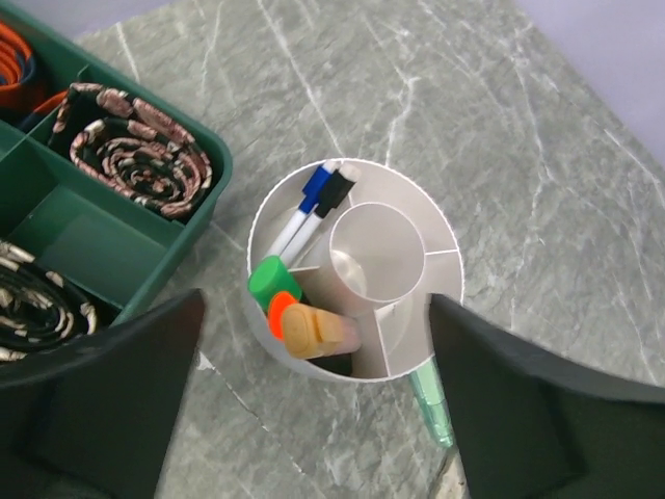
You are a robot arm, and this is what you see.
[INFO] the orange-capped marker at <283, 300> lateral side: Left.
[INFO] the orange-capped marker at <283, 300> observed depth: 21.4 cm.
